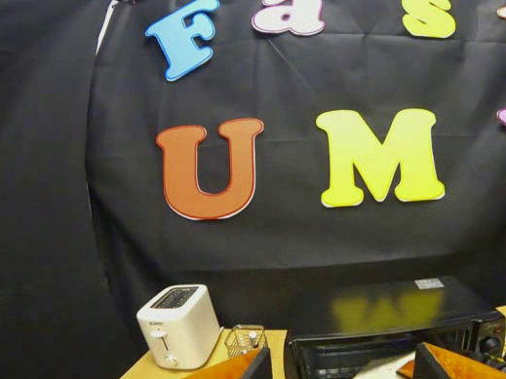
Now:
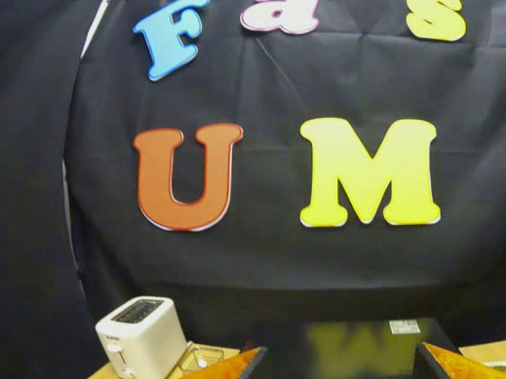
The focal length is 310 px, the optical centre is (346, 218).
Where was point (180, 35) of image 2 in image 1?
[194, 38]
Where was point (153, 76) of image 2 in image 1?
[170, 77]
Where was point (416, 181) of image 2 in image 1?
[422, 162]
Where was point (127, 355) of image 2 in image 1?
[170, 340]
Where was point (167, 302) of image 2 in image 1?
[201, 288]
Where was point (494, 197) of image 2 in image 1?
[490, 173]
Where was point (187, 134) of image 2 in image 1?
[210, 130]
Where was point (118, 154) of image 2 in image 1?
[141, 151]
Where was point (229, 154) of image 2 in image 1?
[252, 146]
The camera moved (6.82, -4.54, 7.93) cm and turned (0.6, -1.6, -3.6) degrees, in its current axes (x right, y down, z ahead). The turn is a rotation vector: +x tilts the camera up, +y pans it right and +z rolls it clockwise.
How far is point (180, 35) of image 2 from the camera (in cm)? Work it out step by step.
In image 1: (194, 38)
Lens distortion: too large to triangulate
Depth ≈ 65.0 cm
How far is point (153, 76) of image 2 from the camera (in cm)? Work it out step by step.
In image 1: (170, 77)
Lens distortion: too large to triangulate
Depth ≈ 65.9 cm
